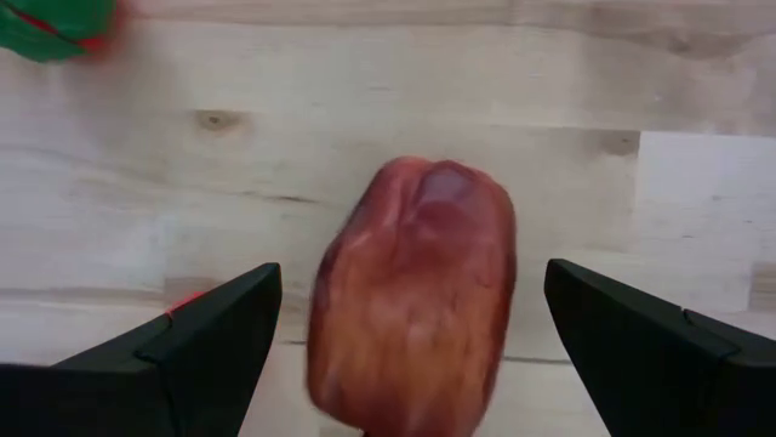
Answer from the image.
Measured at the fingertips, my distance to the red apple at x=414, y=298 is 1.4 cm.
